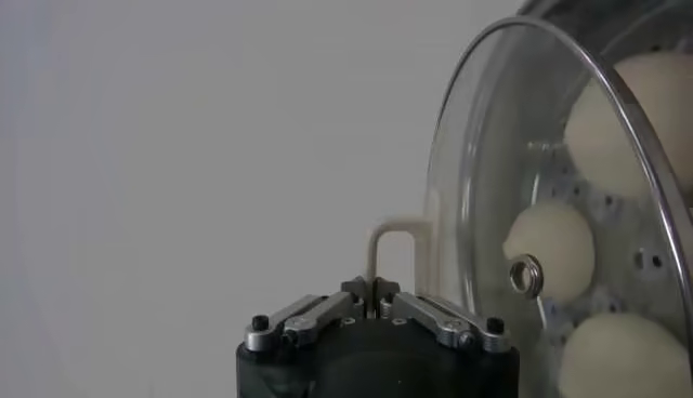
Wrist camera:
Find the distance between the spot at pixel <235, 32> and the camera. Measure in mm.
Roughly 499mm
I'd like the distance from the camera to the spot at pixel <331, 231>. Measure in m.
Roughly 0.499m
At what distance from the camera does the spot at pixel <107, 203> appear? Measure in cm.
Roughly 48.9cm
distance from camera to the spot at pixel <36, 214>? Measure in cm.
Roughly 49.1cm
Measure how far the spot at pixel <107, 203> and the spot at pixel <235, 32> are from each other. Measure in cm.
Roughly 29.7cm
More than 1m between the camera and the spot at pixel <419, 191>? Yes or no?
No
